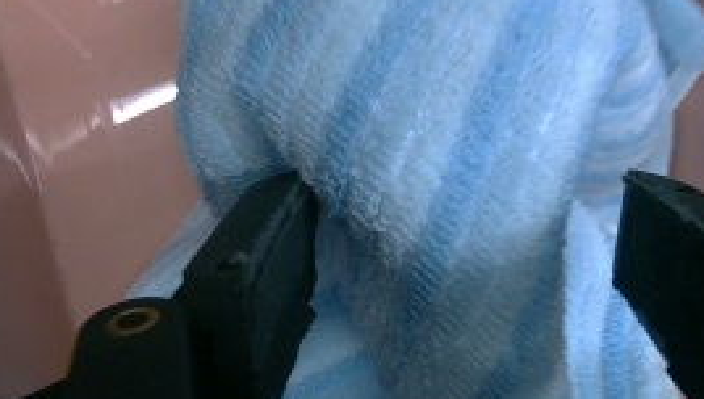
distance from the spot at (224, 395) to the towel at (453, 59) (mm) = 66
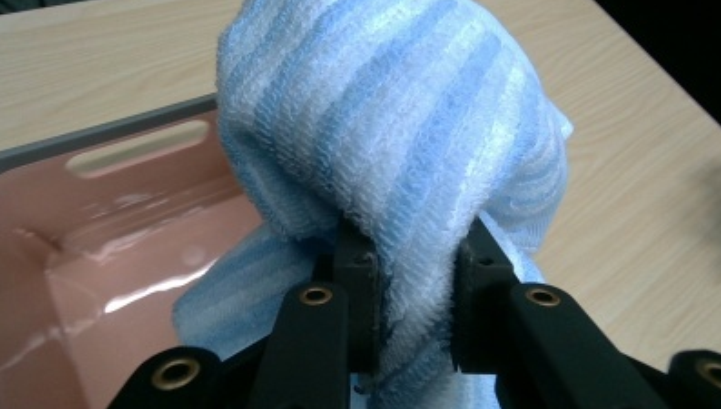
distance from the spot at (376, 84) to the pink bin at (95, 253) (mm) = 277
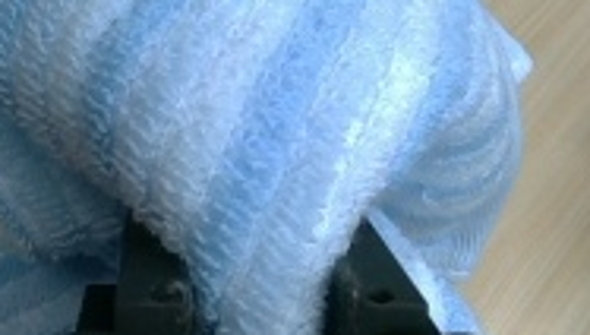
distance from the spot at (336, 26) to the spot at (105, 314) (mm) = 48
